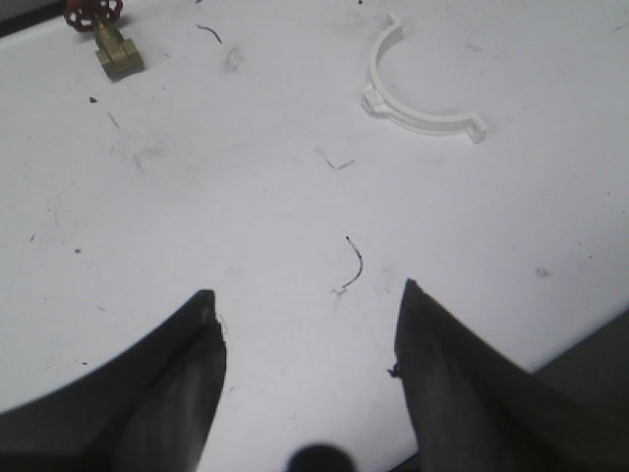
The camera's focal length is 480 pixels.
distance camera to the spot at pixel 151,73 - 44 centimeters
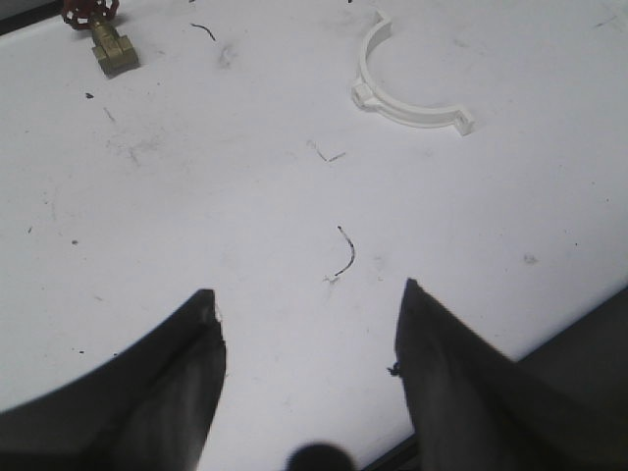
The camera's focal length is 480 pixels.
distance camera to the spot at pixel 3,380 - 33 centimeters
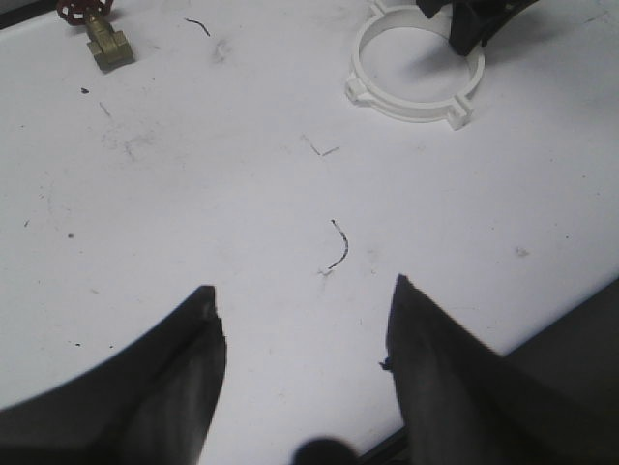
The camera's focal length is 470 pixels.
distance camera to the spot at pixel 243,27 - 47 centimeters
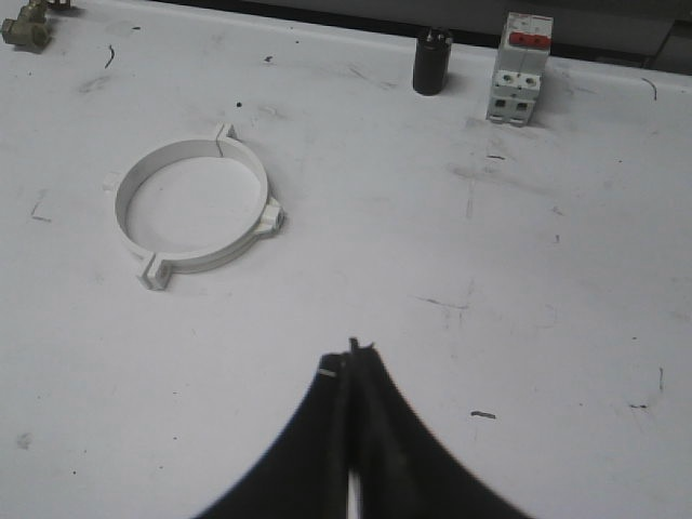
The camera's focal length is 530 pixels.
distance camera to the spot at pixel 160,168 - 45 centimeters
